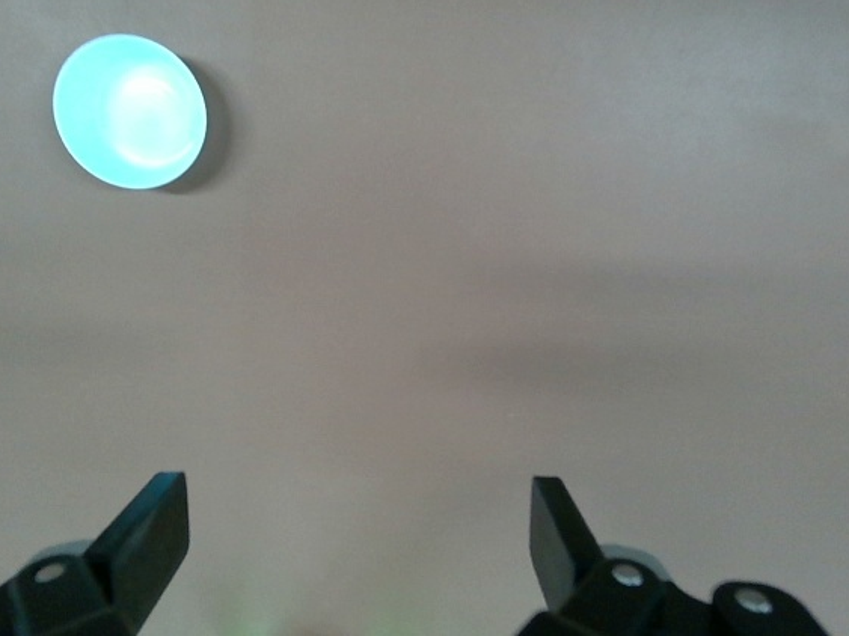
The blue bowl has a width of 124 millimeters.
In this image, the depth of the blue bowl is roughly 507 millimeters.
